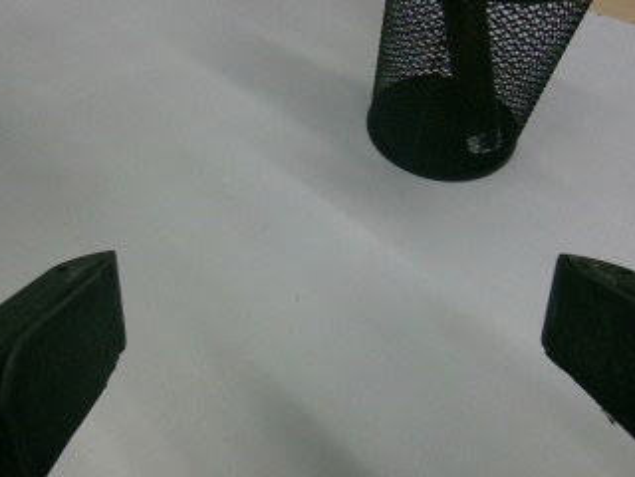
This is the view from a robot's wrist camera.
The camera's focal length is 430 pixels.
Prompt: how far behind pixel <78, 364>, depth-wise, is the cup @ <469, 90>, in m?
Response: 0.119

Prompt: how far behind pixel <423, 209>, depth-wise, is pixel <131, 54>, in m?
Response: 0.072

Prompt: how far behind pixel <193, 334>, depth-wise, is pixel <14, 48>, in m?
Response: 0.116

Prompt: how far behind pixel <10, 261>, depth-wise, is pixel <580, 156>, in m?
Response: 0.044

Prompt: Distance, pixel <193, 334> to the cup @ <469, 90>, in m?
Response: 0.156

